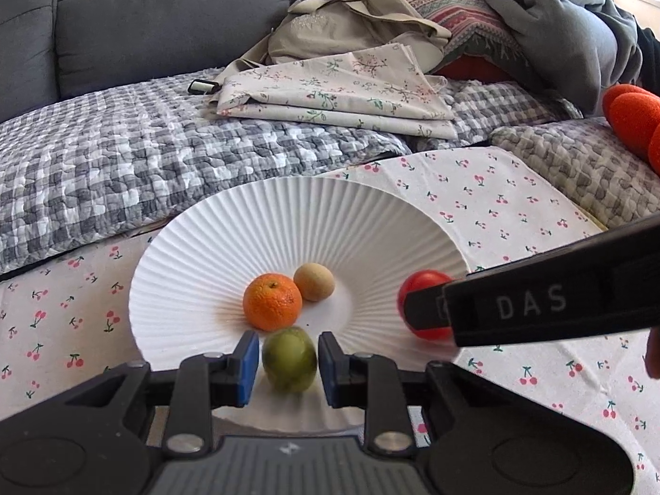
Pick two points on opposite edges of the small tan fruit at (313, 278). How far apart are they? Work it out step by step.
True size ≈ 2.7 cm
Opposite edges: (305, 263), (324, 299)
Size in pixels = √((324 − 305)² + (299 − 263)²) = 41 px
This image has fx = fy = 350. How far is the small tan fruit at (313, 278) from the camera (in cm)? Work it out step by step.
Depth = focal length × true size ÷ size in pixels = 350 × 2.7 ÷ 41 = 23.0 cm
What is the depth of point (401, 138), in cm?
40.5
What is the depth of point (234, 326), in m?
0.22
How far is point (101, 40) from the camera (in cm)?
58.9
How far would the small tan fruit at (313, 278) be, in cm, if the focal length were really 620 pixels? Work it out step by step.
Depth = focal length × true size ÷ size in pixels = 620 × 2.7 ÷ 41 = 40.8 cm
